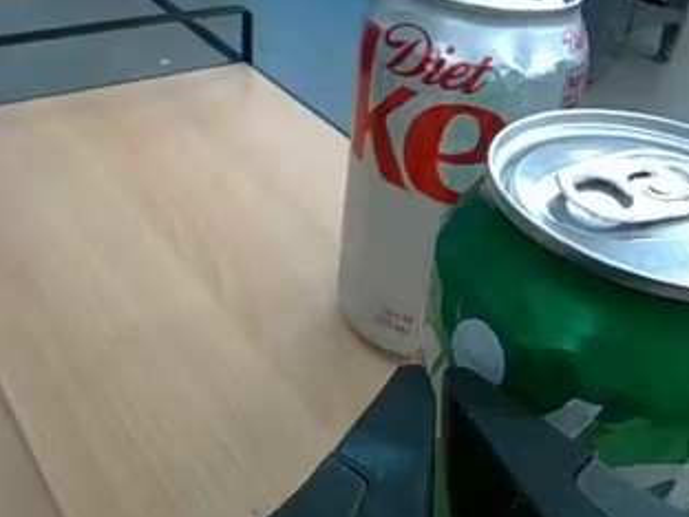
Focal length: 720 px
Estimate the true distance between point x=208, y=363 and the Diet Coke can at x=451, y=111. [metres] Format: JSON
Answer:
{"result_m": 0.117}
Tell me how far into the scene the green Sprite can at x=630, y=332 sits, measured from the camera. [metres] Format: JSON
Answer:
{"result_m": 0.092}
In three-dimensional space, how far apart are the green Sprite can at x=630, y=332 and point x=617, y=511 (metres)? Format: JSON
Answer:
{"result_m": 0.035}
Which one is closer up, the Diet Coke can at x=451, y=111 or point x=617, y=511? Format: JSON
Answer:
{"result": "point x=617, y=511"}
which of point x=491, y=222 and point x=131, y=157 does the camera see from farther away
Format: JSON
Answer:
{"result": "point x=131, y=157"}
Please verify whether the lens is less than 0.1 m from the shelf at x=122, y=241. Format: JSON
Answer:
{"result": false}
